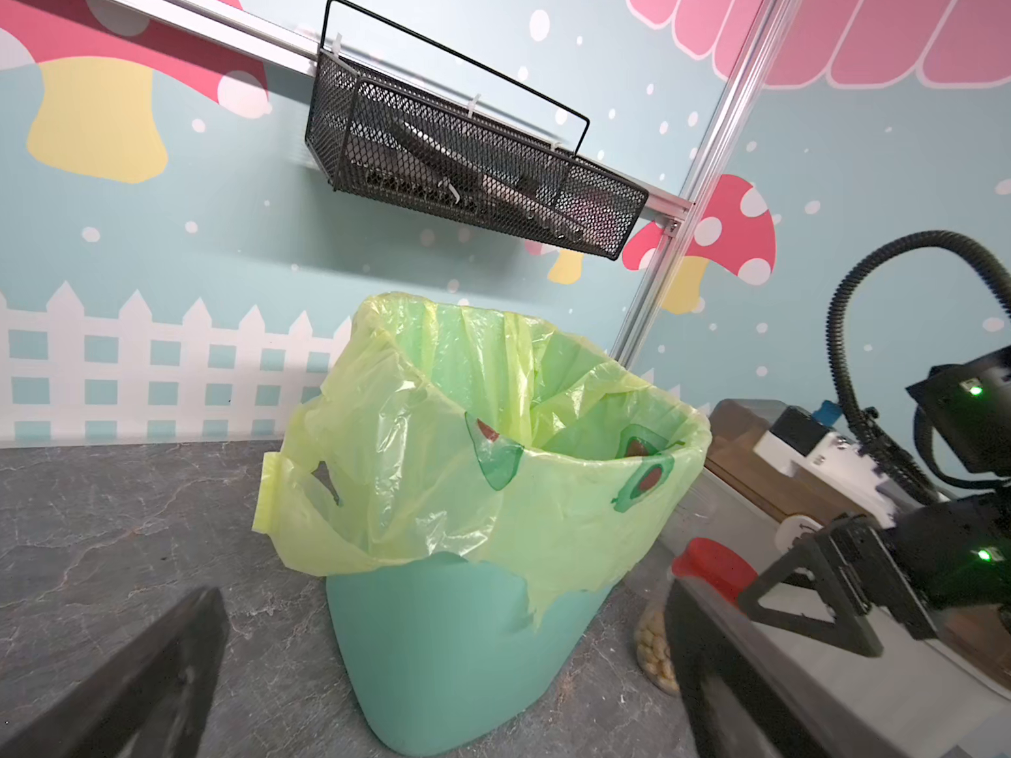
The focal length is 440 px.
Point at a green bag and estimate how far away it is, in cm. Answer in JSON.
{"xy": [497, 449], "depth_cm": 19.8}
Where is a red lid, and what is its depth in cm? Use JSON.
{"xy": [706, 561], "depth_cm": 40.0}
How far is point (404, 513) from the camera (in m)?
0.211
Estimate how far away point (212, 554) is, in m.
0.403
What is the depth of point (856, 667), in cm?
44.2
